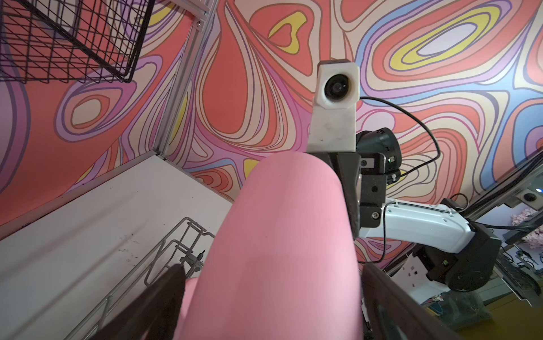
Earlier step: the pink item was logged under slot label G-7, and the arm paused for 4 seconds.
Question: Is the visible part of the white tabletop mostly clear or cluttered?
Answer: Mostly clear

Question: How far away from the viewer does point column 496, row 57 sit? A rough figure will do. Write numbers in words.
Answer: forty-eight centimetres

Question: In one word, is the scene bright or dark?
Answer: Bright

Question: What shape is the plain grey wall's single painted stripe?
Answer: The wall isn't plain grey; it has multicoloured swirls.

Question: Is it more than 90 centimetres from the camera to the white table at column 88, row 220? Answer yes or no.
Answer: no

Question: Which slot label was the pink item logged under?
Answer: G-7

